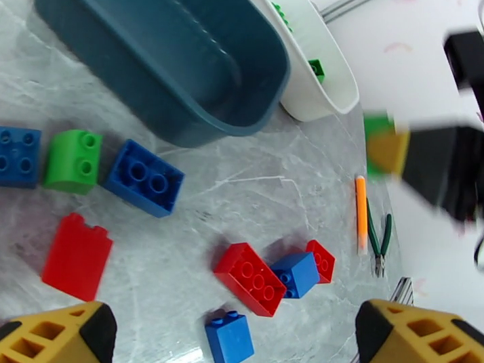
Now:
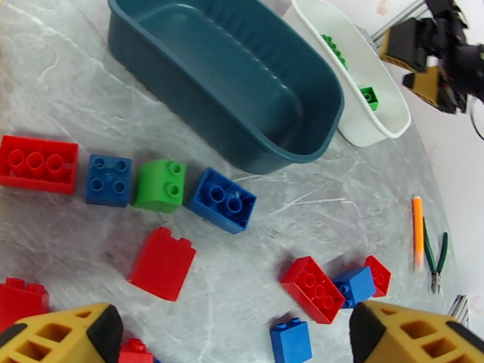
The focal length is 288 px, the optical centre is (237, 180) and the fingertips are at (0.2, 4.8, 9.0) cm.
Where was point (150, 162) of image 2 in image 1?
[62, 134]
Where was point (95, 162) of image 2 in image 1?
[1, 136]
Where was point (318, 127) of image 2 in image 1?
[259, 97]
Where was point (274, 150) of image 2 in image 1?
[208, 120]
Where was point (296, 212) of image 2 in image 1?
[230, 191]
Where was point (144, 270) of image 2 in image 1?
[57, 265]
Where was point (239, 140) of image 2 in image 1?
[168, 108]
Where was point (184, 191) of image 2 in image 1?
[99, 168]
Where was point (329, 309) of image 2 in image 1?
[269, 301]
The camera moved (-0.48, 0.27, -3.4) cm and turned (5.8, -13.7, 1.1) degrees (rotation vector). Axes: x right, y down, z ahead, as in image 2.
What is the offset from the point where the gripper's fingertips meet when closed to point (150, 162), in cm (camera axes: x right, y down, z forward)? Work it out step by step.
In image 1: (62, 134)
Lens distortion: small
Corrected for the turn = (62, 134) rotated by (-5.8, 13.7, -1.1) degrees = (146, 169)
Disparity in y = 169 - 162 = 7 px, too small to triangulate
Depth by eye ≈ 20.2 cm
Right of the camera ≈ -6.3 cm
Down from the camera ≈ -1.3 cm
Offset = (right, down, depth) - fingertips = (-6.3, -1.3, 20.2) - (0.2, 4.8, 9.0) = (-6.5, -6.1, 11.2) cm
Between the fingers? no
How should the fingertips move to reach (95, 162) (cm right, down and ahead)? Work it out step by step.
In image 1: (1, 136)
Lens distortion: too large to triangulate
Depth by eye ≈ 18.0 cm
Right of the camera ≈ -9.8 cm
Down from the camera ≈ -1.2 cm
Offset = (right, down, depth) - fingertips = (-9.8, -1.2, 18.0) - (0.2, 4.8, 9.0) = (-10.0, -6.0, 9.0) cm
Between the fingers? no
